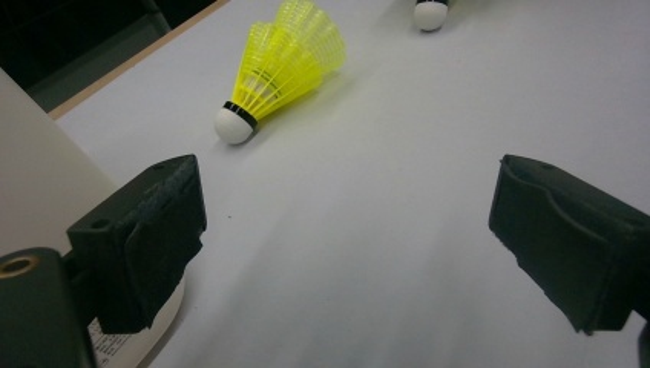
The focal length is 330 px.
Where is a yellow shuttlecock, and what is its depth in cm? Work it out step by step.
Location: (295, 51)
Endpoints: (247, 40), (291, 99)
Apparent size = sqrt((291 - 247)^2 + (99 - 40)^2) = 74 px
Physical size ≈ 5.2 cm
Depth = focal length * physical size / apparent size = 330 * 5.2 / 74 = 23.2 cm
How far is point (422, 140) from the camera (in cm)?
20.3
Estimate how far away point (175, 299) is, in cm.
15.9
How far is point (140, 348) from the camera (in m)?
0.14
